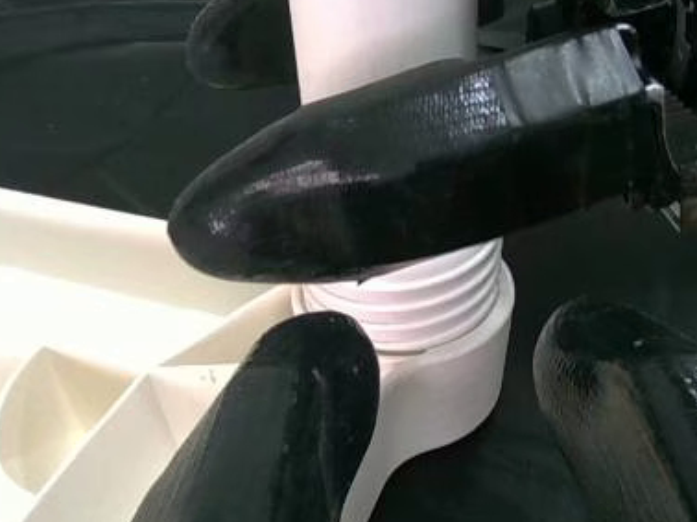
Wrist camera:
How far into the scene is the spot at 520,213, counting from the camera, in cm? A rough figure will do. I'd say 10 centimeters.
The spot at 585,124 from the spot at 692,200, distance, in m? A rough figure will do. ~0.02 meters
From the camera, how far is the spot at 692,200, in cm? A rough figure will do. The camera is 10 centimeters from the spot at 692,200.
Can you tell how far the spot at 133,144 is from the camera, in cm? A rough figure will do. Looks like 34 centimeters.
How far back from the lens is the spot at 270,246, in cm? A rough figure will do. Somewhere near 10 centimeters.
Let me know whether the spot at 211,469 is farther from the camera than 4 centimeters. yes
